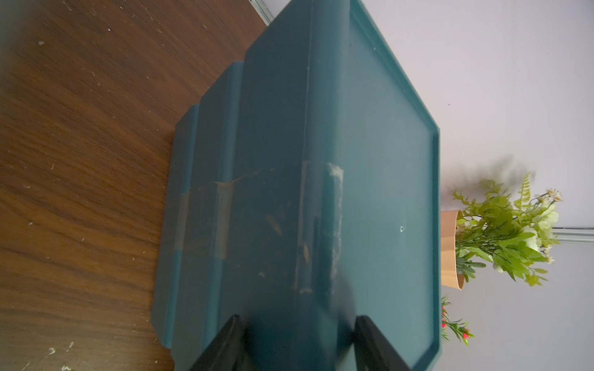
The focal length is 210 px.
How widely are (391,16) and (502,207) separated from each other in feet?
1.445

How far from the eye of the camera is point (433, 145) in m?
0.192

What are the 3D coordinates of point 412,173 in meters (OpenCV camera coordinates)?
(0.089, -0.020, 0.161)

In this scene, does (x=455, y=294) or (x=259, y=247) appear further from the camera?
(x=455, y=294)

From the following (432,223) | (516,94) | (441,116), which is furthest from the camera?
(441,116)

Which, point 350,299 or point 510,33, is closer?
point 350,299

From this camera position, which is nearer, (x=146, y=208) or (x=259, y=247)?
(x=259, y=247)

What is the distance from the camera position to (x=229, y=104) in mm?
135

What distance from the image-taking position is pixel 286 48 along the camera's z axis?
10.1 centimetres

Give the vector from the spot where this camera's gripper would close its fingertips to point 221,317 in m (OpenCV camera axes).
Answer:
(-0.040, 0.007, 0.014)

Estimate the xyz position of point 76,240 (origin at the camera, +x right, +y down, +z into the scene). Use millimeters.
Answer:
(-198, 32, 186)

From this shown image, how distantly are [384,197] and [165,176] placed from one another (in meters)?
0.233

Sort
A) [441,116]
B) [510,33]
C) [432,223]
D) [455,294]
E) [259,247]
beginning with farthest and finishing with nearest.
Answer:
[455,294], [441,116], [510,33], [432,223], [259,247]

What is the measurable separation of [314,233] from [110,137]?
0.791ft

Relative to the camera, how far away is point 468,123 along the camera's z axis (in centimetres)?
40.6

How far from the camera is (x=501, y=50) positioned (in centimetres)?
29.8

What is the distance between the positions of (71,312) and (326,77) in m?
0.270

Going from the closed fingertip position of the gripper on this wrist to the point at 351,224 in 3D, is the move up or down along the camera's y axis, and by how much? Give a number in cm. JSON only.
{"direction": "up", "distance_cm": 3.9}

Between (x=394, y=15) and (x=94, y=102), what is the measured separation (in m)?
0.388

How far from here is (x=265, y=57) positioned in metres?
0.114

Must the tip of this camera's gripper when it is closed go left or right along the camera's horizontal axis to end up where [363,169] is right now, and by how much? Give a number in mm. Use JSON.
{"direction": "right", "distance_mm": 36}

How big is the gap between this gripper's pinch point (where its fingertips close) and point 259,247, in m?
0.035

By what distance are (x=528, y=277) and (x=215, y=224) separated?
0.658 meters

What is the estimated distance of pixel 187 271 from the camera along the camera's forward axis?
0.154m

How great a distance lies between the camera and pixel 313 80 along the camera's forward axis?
85 millimetres

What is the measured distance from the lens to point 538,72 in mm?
305

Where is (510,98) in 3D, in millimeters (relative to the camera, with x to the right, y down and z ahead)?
(355, -161, 347)
